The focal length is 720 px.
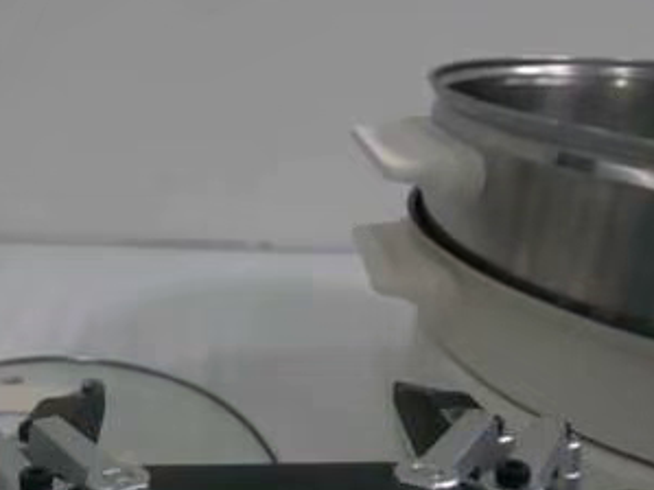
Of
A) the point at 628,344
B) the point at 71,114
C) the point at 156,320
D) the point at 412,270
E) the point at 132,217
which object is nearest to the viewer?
the point at 628,344

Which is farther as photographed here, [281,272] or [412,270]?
[281,272]

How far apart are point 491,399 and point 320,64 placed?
413 mm

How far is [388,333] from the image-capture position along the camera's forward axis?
59.3cm

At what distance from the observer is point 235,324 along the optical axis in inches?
22.86

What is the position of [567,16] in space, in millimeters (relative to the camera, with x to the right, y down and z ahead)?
(215, -208, 688)

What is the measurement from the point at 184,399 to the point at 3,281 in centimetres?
24.7

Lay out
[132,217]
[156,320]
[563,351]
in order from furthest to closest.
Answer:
[132,217] → [156,320] → [563,351]

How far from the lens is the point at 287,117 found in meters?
0.688

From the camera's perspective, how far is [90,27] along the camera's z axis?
0.632 meters

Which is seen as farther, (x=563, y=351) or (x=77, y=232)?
(x=77, y=232)

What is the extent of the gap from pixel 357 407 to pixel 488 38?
378mm

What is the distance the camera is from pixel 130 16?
0.633 m

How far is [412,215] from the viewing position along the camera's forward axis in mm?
378

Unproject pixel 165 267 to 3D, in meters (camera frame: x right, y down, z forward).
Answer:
(-0.154, 0.022, 0.665)

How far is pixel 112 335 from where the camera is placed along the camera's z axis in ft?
1.767

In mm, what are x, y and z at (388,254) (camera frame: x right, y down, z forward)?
(29, 5, 373)

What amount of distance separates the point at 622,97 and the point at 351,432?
0.910 feet

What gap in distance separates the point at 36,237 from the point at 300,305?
0.288 m

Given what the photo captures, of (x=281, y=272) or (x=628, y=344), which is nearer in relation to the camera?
(x=628, y=344)

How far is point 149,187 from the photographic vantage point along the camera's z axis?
2.280ft

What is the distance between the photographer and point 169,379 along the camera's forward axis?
0.484m

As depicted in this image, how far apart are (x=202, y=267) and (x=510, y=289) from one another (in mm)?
408
